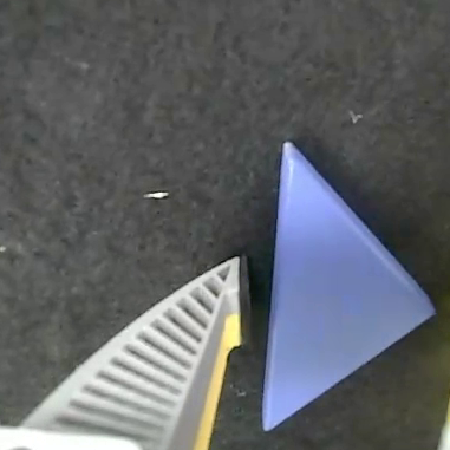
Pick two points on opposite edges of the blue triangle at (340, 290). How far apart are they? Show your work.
Real span ≈ 3.2 cm
Edges: (273, 286), (426, 297)
Apparent span = √((426 - 273)² + (297 - 286)²) = 153 px
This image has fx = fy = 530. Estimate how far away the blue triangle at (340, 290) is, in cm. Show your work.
Distance from the camera = focal length × real span / apparent span = 530 × 3.2 / 153 = 11.1 cm
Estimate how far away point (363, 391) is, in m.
0.127
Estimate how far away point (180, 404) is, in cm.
8.4
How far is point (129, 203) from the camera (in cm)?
10.8
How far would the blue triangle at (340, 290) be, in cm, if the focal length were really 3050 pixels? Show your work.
Distance from the camera = focal length × real span / apparent span = 3050 × 3.2 / 153 = 63.8 cm
